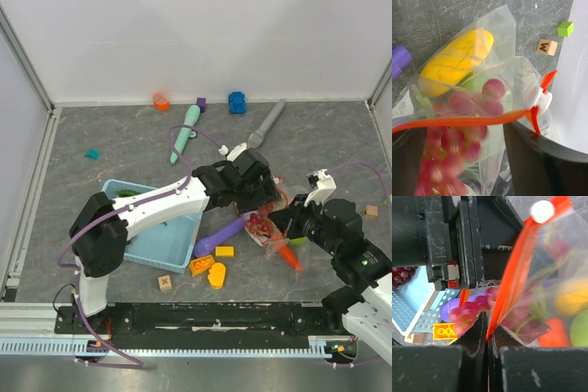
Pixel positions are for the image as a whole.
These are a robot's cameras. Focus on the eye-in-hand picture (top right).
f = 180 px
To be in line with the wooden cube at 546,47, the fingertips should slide 17.6 cm right.
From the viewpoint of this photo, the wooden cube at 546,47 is 38.4 cm away.
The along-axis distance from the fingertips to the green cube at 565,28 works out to 30.3 cm.
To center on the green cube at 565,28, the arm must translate right.
